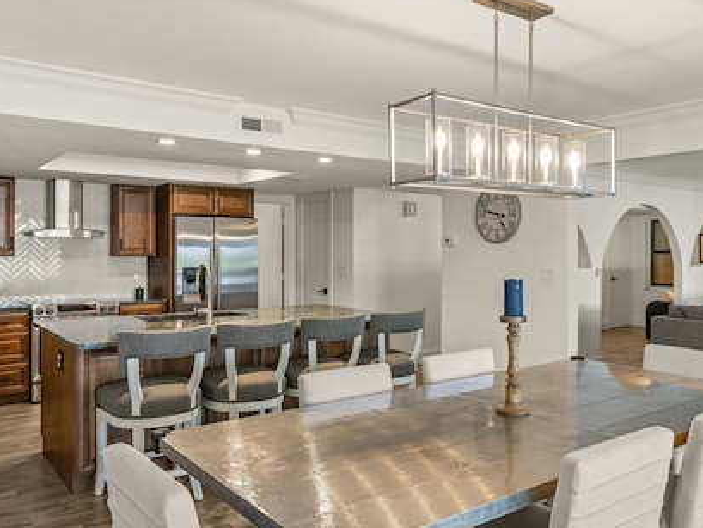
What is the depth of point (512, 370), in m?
2.398
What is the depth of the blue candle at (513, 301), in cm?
235.7
